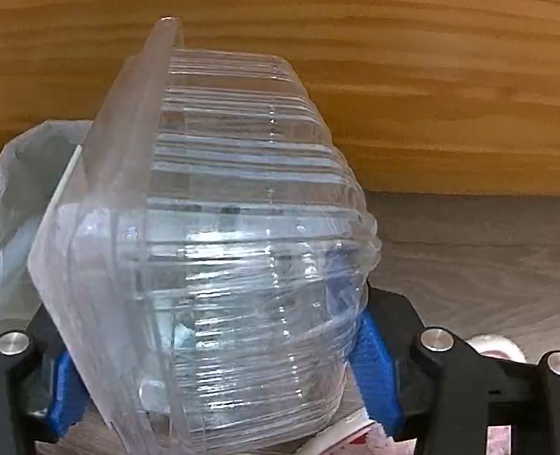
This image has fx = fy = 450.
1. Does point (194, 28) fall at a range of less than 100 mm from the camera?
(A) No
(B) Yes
A
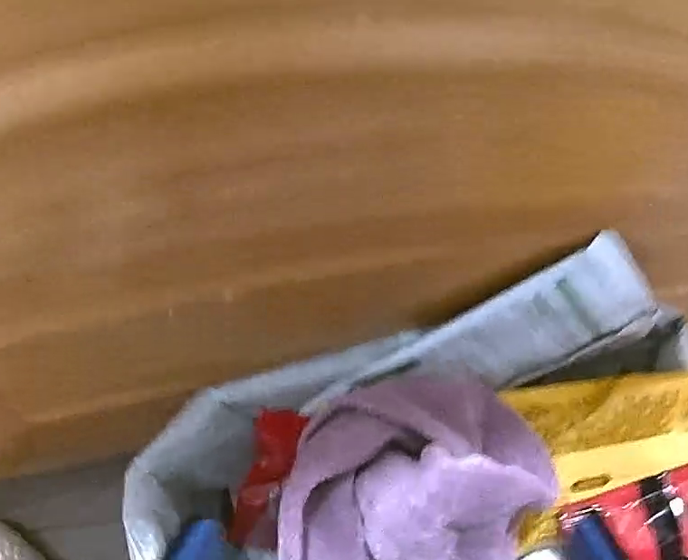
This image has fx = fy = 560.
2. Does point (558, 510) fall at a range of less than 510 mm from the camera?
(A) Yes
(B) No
A
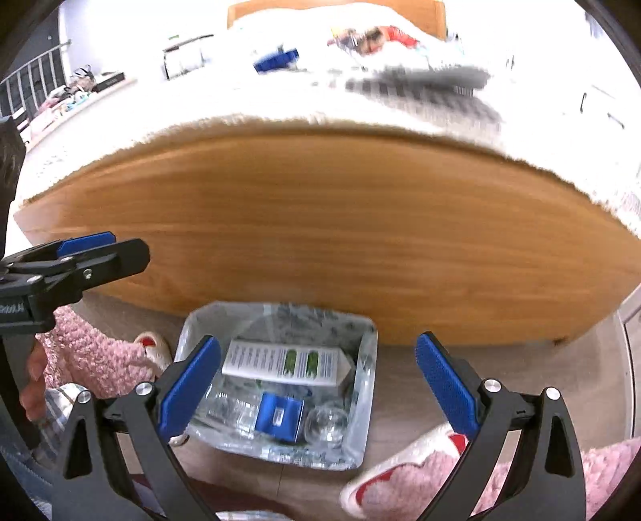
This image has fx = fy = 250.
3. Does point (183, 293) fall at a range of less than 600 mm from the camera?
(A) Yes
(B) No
A
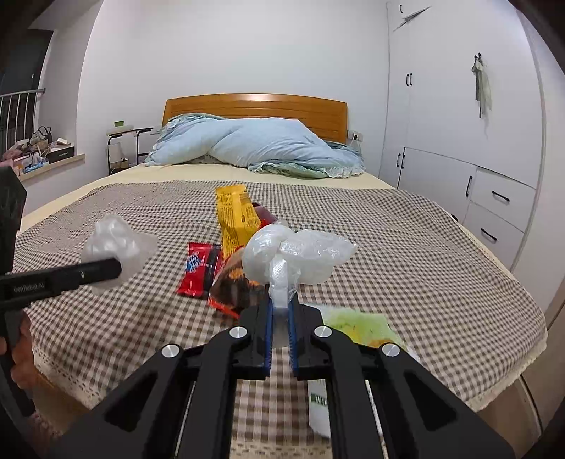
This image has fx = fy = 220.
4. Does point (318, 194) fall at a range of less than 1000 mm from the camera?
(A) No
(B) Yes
B
